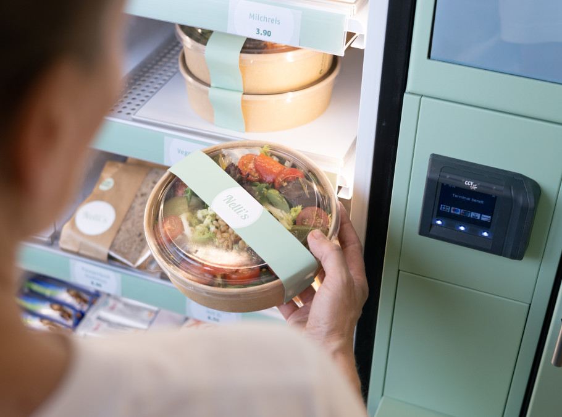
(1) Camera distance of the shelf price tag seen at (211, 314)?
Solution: 98.4 centimeters.
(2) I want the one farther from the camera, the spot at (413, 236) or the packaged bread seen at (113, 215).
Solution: The packaged bread seen at (113, 215).
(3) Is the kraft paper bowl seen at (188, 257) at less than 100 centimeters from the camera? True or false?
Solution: True.
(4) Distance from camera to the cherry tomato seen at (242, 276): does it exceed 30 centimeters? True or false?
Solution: True.
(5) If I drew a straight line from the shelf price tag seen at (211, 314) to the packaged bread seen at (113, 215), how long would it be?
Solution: 14.7 centimeters.
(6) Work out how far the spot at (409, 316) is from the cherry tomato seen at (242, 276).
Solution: 17.9 centimeters.
